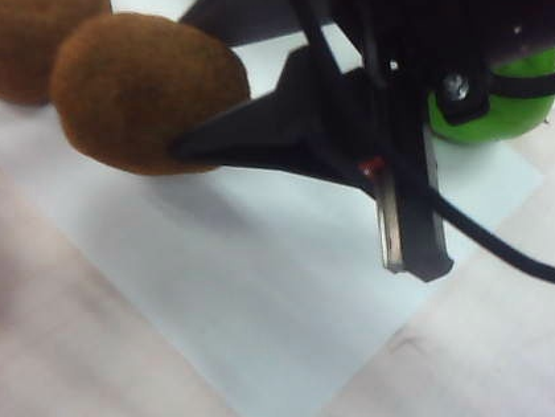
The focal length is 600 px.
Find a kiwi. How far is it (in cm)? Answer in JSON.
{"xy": [139, 78], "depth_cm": 20.1}
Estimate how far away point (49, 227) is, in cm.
24.3
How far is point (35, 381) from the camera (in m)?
0.215
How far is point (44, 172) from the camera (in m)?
0.252
